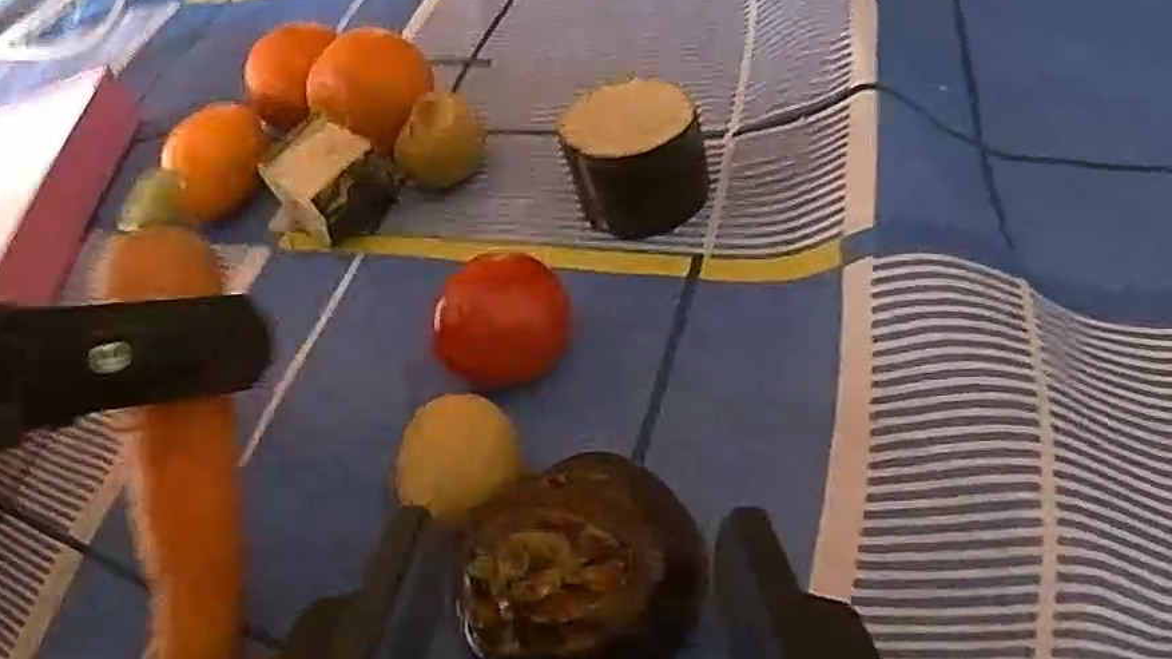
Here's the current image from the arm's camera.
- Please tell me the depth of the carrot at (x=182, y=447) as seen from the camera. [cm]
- 14.3 centimetres
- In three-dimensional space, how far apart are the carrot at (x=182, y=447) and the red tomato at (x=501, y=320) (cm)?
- 7.1 centimetres
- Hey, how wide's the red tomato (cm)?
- 3.0 centimetres
